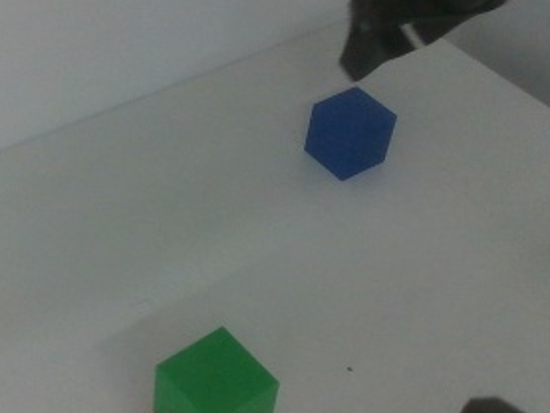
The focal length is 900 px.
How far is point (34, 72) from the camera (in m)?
0.757
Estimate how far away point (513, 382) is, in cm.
61.0
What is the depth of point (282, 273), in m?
0.678
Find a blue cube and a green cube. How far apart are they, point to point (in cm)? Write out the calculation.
Blue cube: pixel (352, 120), depth ≈ 73.8 cm
Green cube: pixel (215, 384), depth ≈ 49.2 cm
Difference in the image plane ≈ 22.0 cm
Depth difference = 73.8 − 49.2 = 24.6 cm
Straight-line distance = √(difference in the image plane² + depth difference²) = √(22.0² + 24.6²) = 33.0 cm
